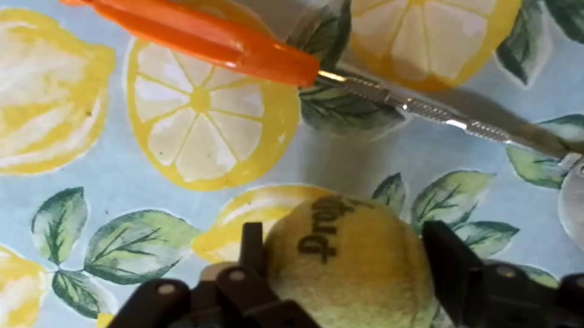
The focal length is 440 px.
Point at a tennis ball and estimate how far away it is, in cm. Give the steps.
Pixel: (352, 274)
Edge pixels: (286, 214), (429, 327)
Apparent size = √((429 − 286)² + (327 − 214)²) = 182 px
Physical size ≈ 6.2 cm
Depth = focal length × physical size / apparent size = 440 × 6.2 / 182 = 15.0 cm
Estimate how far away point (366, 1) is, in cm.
17.5
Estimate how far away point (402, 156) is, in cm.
19.5
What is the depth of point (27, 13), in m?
0.180
